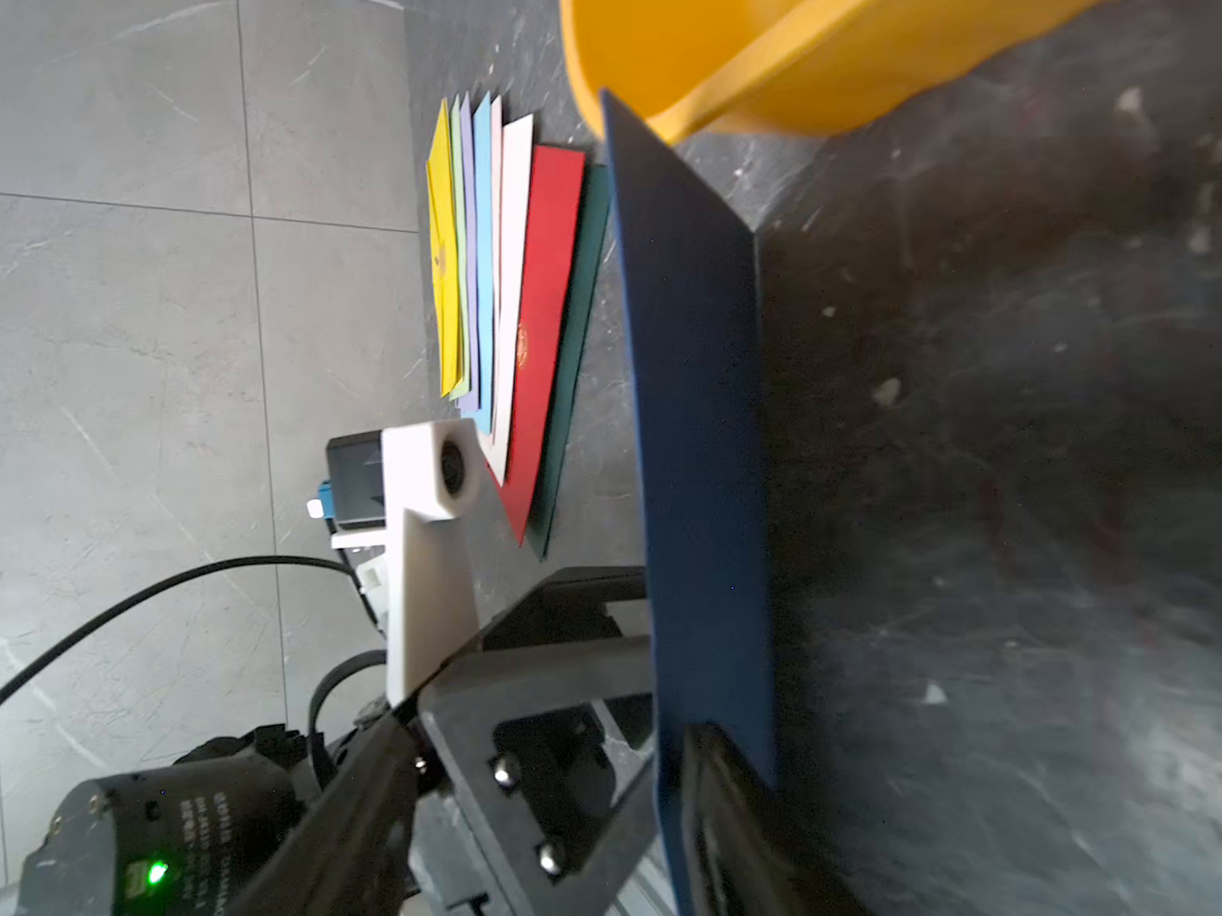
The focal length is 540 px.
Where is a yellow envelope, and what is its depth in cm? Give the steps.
Position in the image: (440, 161)
Opposite edges: (436, 124), (452, 388)
Apparent span = √((452 - 436)² + (388 - 124)²) = 264 px
Physical span ≈ 22.7 cm
Distance from the camera = focal length × physical span / apparent span = 540 × 22.7 / 264 = 46.4 cm
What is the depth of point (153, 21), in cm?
58.0
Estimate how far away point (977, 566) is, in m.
0.122
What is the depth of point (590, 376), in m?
0.281
